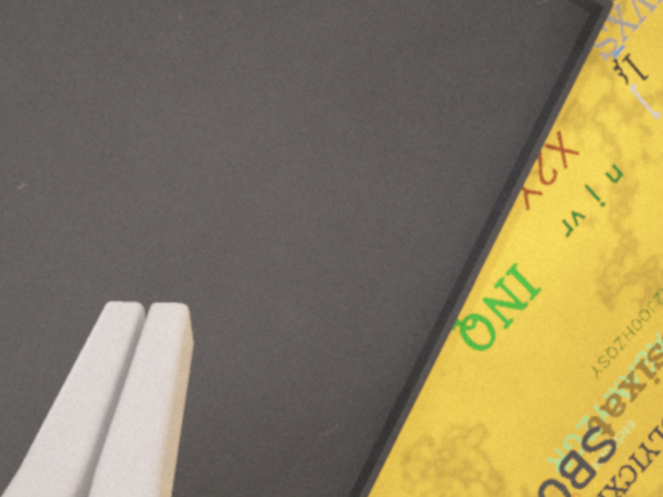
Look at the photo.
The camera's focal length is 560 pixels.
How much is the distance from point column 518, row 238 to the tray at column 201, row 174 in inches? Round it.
5 in
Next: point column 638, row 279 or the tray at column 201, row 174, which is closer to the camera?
the tray at column 201, row 174
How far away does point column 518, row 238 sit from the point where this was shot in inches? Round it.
9 in
